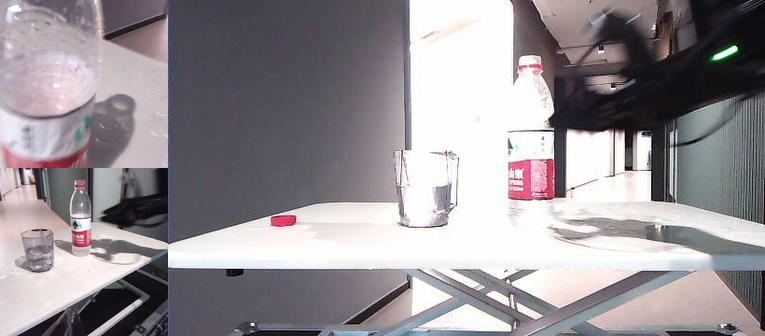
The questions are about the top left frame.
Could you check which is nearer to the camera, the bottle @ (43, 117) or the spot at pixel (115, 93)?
That would be the bottle @ (43, 117).

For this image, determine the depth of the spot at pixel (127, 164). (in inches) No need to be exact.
11 inches.

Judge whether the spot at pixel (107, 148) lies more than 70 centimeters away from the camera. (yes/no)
no

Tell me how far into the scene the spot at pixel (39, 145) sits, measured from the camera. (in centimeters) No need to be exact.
Around 16 centimeters.

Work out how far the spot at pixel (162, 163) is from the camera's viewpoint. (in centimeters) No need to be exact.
29 centimeters from the camera.

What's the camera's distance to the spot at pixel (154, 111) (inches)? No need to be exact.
It's about 14 inches away.

